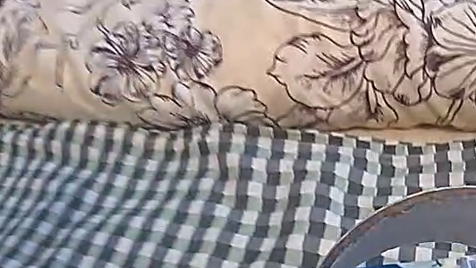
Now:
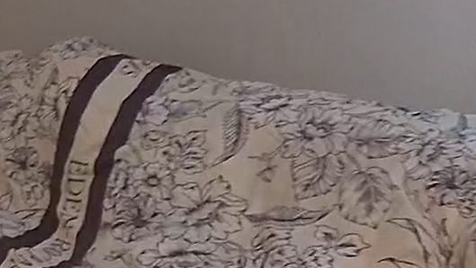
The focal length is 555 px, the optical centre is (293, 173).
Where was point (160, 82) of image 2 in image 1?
out of view
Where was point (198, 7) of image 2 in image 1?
out of view
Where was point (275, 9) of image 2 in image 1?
out of view
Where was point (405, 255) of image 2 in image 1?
out of view
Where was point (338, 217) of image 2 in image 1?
out of view
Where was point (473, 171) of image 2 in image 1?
out of view
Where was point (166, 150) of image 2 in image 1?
out of view
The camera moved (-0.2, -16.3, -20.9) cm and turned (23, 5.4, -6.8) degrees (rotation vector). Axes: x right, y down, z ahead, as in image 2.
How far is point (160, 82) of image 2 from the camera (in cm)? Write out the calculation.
Match in image 1: out of view, so can't triangulate
Depth by eye: about 103.4 cm
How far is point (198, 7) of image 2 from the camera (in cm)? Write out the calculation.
Match in image 1: out of view, so can't triangulate
Depth by eye: about 135.2 cm
